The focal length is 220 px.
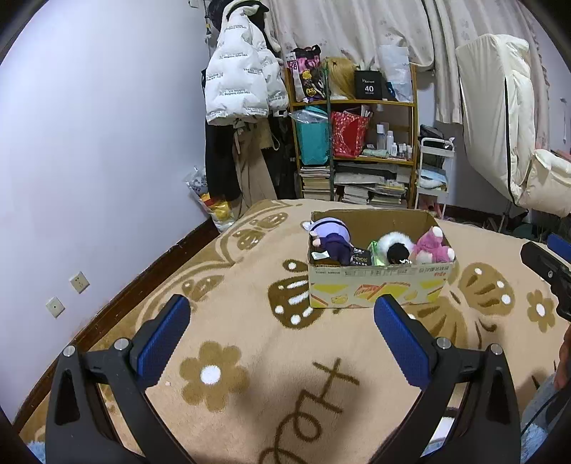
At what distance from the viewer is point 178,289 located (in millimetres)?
445

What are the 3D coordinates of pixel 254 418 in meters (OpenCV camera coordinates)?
(-0.037, 0.245, 0.213)

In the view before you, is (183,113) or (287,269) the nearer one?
(287,269)

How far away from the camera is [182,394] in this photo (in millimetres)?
237

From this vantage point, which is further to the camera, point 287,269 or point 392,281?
point 287,269

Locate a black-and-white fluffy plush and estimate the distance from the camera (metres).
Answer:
(394,247), 0.296 metres

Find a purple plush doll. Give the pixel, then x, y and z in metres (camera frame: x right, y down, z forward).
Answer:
(329, 237), at (0.069, 0.006, 0.317)

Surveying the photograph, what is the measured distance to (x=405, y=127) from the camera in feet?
3.516

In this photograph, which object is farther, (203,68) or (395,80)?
(203,68)

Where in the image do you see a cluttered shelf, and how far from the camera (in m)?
(357, 142), 1.065 m

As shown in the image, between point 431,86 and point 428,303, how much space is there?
1318 millimetres

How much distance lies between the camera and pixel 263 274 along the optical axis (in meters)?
0.444

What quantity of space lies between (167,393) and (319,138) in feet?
3.893

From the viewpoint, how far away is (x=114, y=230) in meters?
0.878

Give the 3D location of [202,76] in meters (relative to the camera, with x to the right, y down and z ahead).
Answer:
(-0.442, -0.867, 0.939)

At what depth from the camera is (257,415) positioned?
0.216 m

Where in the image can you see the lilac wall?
[89, 160]

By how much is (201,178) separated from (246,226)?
736 millimetres

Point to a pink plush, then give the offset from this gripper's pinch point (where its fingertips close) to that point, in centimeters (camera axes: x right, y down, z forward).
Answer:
[433, 246], offset (23.3, -1.5, 15.1)

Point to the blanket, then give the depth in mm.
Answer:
(249, 342), 320 mm

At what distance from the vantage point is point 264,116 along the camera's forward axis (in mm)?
930

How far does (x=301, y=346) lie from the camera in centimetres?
30.9

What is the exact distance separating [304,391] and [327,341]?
90 mm
